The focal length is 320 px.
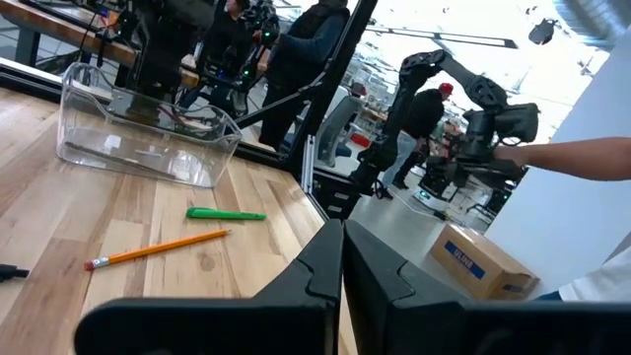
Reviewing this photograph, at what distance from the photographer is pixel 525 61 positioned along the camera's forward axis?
3747 millimetres

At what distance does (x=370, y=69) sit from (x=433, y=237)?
2.476m

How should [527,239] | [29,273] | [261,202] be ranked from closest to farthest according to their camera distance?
[29,273] → [261,202] → [527,239]

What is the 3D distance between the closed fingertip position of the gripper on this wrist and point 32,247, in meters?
0.334

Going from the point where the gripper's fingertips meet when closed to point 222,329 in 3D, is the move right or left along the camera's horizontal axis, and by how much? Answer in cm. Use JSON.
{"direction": "left", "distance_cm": 2.1}

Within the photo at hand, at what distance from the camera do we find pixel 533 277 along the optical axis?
9.215 ft

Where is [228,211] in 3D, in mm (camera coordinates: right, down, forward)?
(-140, 50, 500)

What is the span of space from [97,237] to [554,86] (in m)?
4.535

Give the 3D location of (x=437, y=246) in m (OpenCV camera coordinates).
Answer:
(1.225, 0.677, 3.261)

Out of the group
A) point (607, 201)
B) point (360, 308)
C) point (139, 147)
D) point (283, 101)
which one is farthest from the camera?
point (607, 201)

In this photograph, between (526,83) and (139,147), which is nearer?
(139,147)

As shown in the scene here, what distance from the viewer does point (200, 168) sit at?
53.9 cm

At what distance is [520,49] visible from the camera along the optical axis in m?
3.764

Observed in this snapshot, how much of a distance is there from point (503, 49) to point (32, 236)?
4.670 metres

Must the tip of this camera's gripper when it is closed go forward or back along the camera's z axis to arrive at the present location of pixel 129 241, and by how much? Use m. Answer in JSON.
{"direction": "forward", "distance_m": 0.248}

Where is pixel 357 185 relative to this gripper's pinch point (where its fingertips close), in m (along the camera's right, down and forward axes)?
(0.108, -0.001, 0.841)

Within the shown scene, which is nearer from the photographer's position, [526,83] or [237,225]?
[237,225]

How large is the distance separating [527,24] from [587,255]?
2664 millimetres

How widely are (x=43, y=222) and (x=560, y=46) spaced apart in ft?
15.387

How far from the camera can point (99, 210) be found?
37.8 cm

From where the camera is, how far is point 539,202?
9.807ft

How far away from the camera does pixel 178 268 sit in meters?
0.354

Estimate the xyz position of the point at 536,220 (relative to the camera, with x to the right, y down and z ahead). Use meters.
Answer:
(2.059, 0.381, 2.971)

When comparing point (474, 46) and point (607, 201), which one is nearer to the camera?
point (607, 201)

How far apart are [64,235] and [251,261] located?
0.206 meters

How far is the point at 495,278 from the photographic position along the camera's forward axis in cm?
267.8

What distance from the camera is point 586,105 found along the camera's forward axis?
111.08 inches
